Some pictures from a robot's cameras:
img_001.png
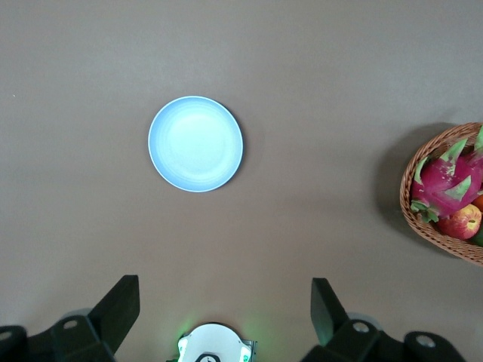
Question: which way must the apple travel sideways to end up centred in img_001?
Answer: left

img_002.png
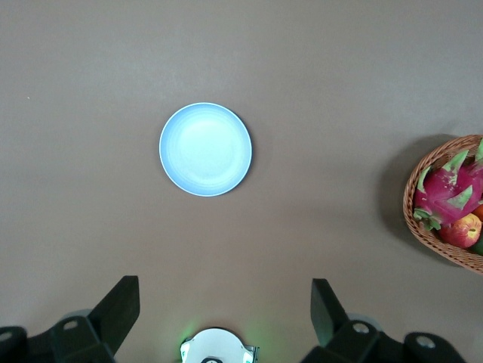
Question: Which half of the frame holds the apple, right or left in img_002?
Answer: right

